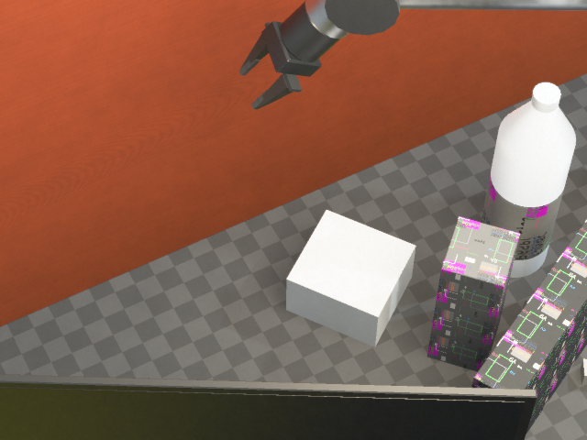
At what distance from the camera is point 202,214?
246.8 centimetres

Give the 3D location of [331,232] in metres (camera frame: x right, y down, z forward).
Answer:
(0.046, 0.015, 1.854)

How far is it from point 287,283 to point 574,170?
0.437 metres

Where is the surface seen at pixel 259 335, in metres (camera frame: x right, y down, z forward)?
(-0.042, 0.140, 1.858)

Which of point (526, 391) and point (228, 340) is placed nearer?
point (526, 391)

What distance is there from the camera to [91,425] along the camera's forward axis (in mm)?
1353

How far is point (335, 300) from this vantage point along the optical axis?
5.917ft

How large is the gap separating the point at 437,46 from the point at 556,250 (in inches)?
23.53

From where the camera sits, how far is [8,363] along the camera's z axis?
6.017 feet

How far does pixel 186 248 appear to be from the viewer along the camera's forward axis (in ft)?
6.323

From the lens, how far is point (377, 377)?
1826 mm

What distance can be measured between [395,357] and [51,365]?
1.355ft

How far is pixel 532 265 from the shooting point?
1891mm

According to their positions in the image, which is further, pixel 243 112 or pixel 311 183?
pixel 311 183

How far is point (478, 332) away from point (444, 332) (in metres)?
0.044

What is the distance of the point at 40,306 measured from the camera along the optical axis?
2442mm

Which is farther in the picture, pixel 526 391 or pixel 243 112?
pixel 243 112
